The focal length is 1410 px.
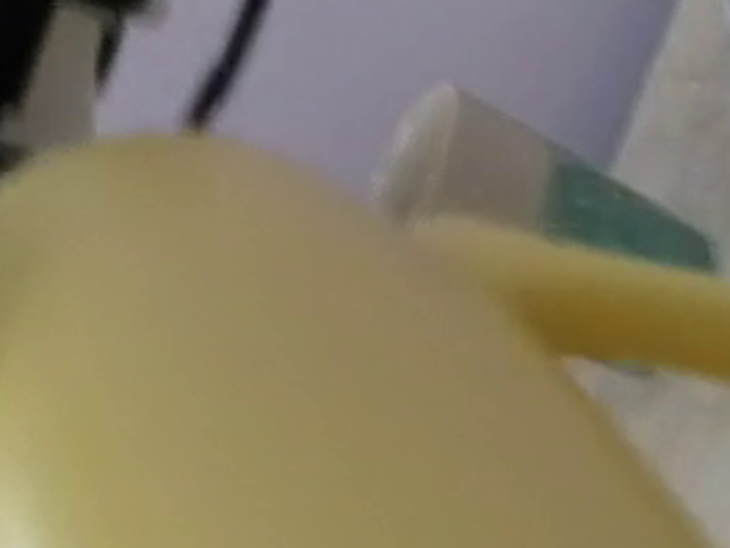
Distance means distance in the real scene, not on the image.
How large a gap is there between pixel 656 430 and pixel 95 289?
53.1 centimetres

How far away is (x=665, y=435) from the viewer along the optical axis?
60.1cm

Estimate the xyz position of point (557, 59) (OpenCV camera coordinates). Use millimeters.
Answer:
(114, -127, 829)

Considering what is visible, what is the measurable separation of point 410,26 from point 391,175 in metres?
0.188

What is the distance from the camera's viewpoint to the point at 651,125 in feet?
2.491

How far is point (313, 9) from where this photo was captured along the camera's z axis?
0.789 meters

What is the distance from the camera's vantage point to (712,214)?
2.124ft

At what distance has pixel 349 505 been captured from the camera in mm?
85

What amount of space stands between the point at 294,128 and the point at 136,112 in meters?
0.089

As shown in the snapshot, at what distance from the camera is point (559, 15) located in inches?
32.66

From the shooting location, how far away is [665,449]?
59.6 cm

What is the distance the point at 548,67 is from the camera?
828mm

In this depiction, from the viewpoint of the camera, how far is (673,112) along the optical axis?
29.00 inches

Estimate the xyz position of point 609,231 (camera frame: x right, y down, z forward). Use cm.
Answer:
(10.5, -1.8, 60.2)

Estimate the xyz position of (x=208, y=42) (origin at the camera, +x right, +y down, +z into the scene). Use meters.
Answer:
(-0.086, -0.128, 0.773)
